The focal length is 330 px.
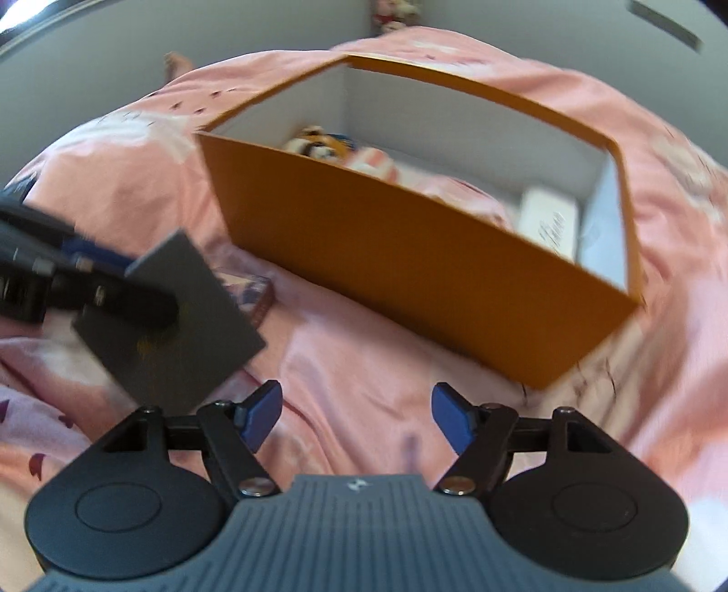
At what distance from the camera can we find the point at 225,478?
0.191ft

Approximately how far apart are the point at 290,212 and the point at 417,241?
3.50 inches

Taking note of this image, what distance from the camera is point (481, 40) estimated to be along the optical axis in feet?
4.691

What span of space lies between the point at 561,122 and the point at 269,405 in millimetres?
332

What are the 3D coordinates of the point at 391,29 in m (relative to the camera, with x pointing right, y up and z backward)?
(0.198, 1.643, -1.524)

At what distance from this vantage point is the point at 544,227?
0.272 m

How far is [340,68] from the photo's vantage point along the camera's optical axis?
30.7 cm

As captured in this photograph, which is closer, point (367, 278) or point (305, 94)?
point (367, 278)

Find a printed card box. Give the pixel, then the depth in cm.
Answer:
(255,292), 23.7 cm

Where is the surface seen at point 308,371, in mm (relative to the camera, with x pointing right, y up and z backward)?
(-31, -41, -213)

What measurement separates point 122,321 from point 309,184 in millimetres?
124

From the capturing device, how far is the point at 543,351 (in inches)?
7.39

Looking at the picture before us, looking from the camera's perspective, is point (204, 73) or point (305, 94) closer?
point (305, 94)

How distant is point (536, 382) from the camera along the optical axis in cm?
21.4

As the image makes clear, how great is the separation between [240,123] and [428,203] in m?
0.178

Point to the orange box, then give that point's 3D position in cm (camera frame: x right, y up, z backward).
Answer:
(410,255), at (2.9, 2.9, -19.0)

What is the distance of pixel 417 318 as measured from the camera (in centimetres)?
22.9

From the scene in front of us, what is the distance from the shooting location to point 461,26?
4.698ft

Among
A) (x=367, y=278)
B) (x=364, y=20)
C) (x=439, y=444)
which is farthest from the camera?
(x=364, y=20)
